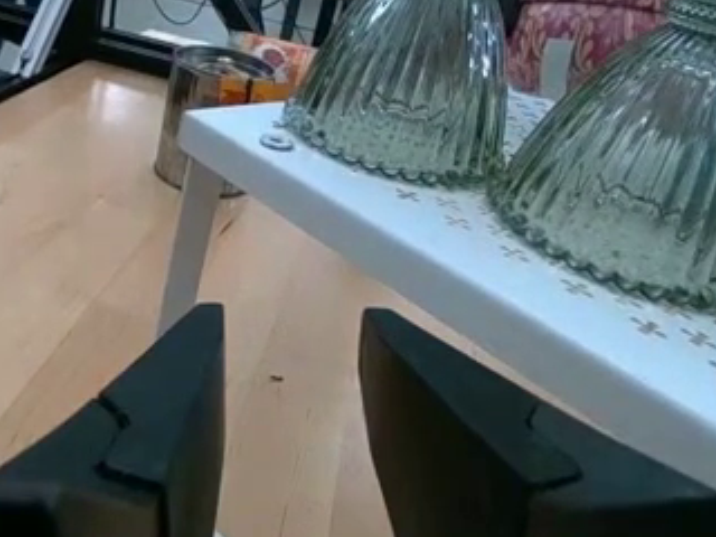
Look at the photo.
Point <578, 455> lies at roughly 68 mm from the camera.
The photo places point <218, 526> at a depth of 277 mm.
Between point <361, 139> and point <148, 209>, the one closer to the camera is point <361, 139>.
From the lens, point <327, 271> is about 472 mm away.
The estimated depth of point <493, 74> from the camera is 203 mm.
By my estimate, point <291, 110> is 213 mm from the camera.
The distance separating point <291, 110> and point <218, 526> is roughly 162 mm.
